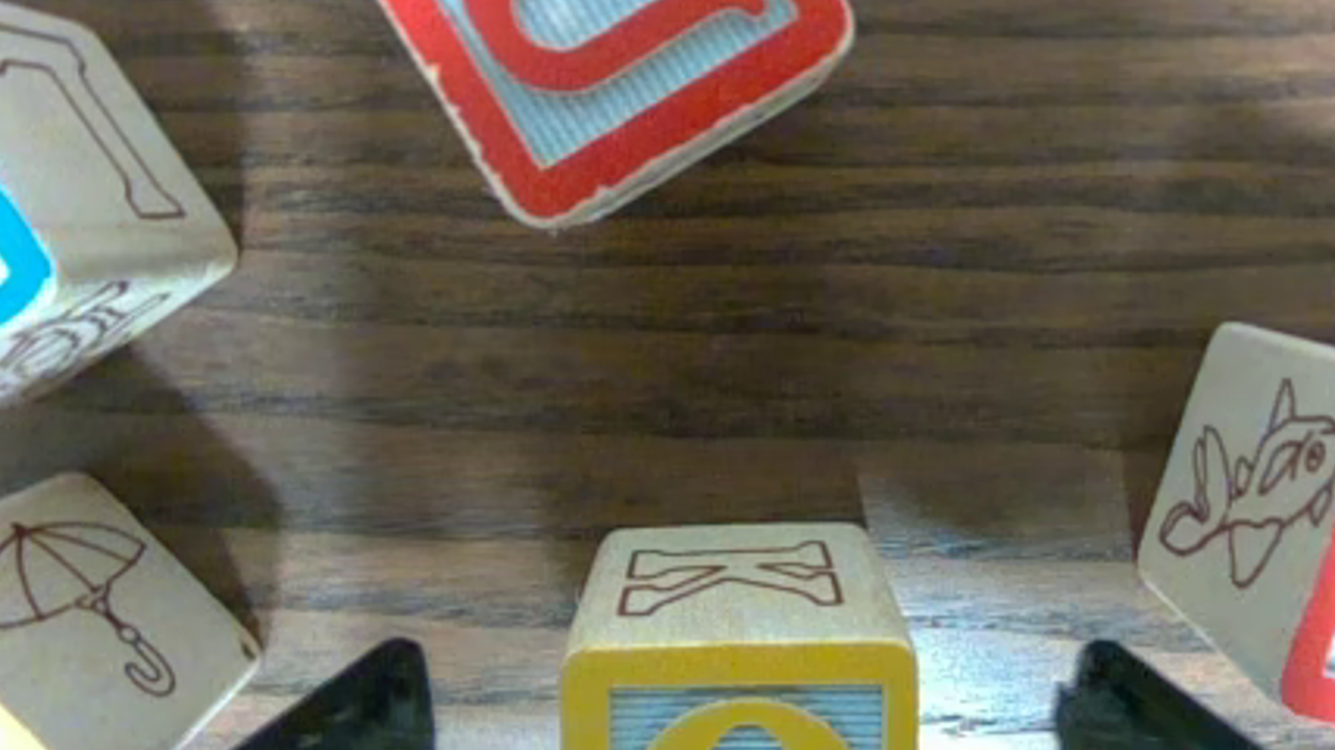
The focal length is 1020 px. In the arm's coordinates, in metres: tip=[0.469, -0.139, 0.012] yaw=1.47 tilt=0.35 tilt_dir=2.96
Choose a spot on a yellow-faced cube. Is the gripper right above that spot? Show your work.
Yellow-faced cube: at (742, 670)
Spot straight below the gripper: (728, 700)
Gap right in the image ~ 0.001 m
Gap up in the image ~ 0.009 m
Image right, in the arm's axes = (cos(yaw), sin(yaw)) = (cos(1.47), sin(1.47)) = (0.101, 0.995)
Image up, in the arm's axes = (-sin(yaw), cos(yaw)) = (-0.995, 0.101)
Move = gap right * image right + gap up * image up = 0.001 * (0.101, 0.995) + 0.009 * (-0.995, 0.101) = (-0.009, 0.002) m
New position = tip + move = (0.469, -0.139) + (-0.009, 0.002) = (0.460, -0.137) m
Distance to move = sqrt((-0.009)**2 + 0.002**2) = 0.009 m
Lined up (within 0.02 m)? 0.009 < 0.02, so yes
